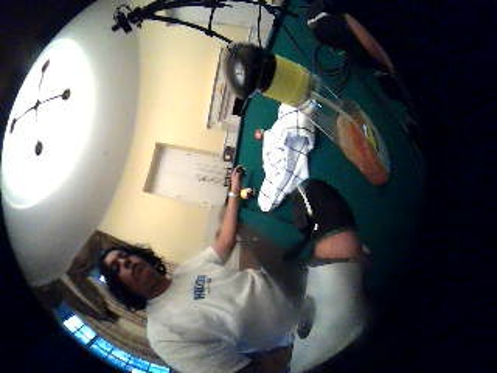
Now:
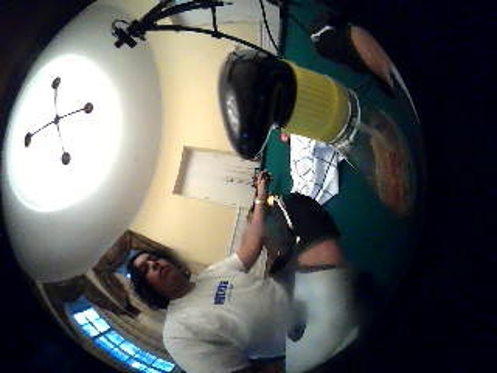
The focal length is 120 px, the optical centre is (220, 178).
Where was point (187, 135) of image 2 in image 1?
[160, 131]
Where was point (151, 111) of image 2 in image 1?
[126, 103]
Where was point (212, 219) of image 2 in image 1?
[183, 218]
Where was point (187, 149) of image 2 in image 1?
[158, 147]
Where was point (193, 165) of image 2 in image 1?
[164, 163]
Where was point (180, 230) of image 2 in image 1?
[152, 230]
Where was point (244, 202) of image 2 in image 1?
[216, 201]
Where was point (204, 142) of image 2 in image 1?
[177, 138]
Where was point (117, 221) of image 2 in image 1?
[86, 220]
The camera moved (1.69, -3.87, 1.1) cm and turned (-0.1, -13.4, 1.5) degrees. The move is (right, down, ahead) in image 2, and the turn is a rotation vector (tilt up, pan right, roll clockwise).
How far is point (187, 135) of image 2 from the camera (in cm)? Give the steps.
Match in image 1: (160, 131)
Lens distortion: too large to triangulate
Depth ≈ 328.4 cm
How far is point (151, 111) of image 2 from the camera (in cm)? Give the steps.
Match in image 1: (126, 103)
Lens distortion: too large to triangulate
Depth ≈ 299.1 cm
